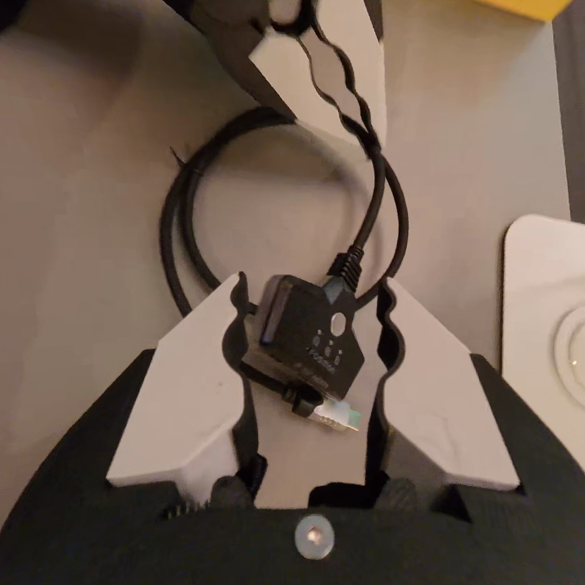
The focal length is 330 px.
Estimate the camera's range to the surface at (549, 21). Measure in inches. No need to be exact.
Depth: 13 inches.
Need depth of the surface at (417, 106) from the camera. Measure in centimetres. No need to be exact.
Its depth is about 28 centimetres.
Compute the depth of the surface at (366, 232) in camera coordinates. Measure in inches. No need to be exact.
The surface at (366, 232) sits about 9 inches away.
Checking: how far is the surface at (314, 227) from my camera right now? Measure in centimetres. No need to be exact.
Estimated at 25 centimetres.
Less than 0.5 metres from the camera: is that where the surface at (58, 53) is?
Yep
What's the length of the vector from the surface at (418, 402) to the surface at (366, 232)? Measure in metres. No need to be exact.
I'd say 0.16 metres.
